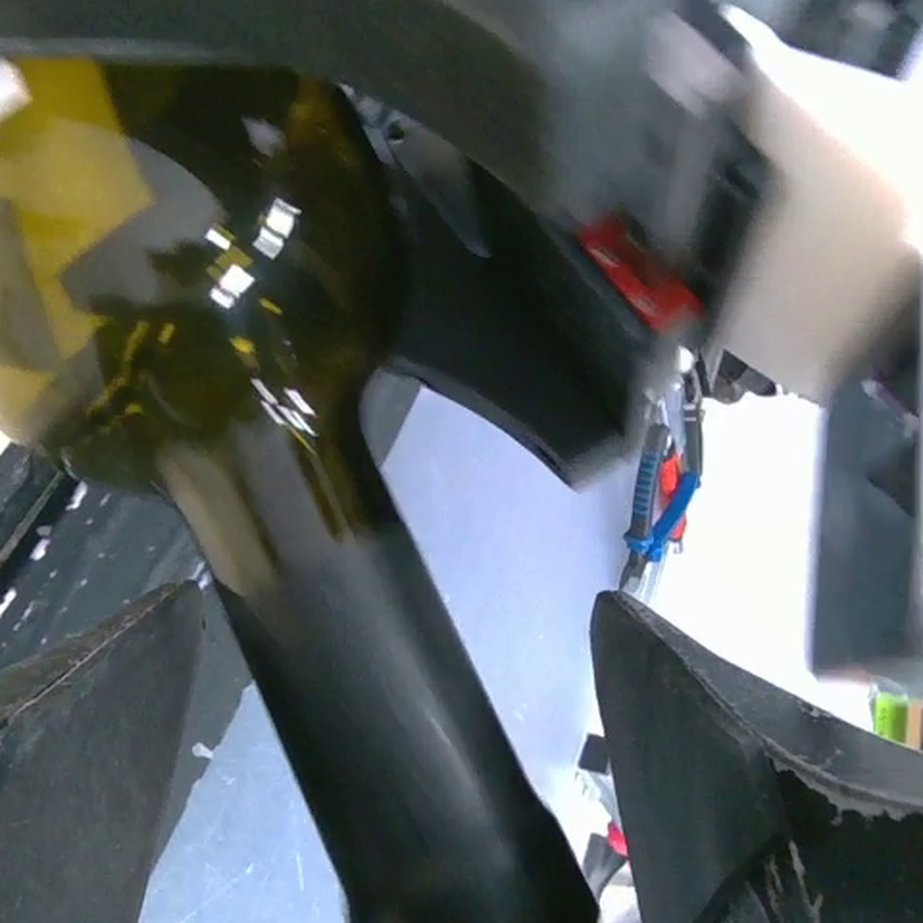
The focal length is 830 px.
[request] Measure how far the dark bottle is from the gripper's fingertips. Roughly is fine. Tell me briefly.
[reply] Straight-line range from the fingertips to the dark bottle: 7 centimetres.
